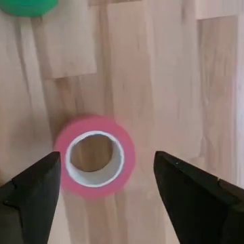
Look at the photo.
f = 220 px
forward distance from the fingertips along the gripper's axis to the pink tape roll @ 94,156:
70 millimetres
